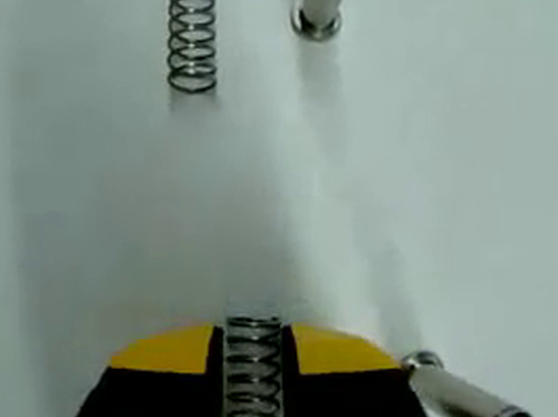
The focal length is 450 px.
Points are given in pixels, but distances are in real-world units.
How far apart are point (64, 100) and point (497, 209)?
0.151 metres

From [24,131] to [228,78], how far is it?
0.236 feet

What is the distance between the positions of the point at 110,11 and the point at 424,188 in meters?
0.123

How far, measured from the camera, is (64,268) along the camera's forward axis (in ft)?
0.417

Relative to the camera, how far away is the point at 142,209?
0.131 meters

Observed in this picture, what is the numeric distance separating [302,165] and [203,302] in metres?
0.051

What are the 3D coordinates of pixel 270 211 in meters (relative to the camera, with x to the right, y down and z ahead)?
(-0.003, 0.001, 0.134)

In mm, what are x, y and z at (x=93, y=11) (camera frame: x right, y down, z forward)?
(-66, -68, 135)

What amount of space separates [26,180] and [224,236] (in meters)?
0.068

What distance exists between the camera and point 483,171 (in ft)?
0.462

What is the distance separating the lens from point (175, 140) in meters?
0.134

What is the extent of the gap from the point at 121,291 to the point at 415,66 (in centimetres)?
12.1

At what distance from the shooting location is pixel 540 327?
0.137m

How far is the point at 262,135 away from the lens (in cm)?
13.6

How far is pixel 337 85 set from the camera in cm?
13.9

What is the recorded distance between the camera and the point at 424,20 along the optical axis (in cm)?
14.5

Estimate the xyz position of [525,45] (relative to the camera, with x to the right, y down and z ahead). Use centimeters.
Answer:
(9.9, -5.9, 14.8)

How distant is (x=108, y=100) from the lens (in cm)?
13.3
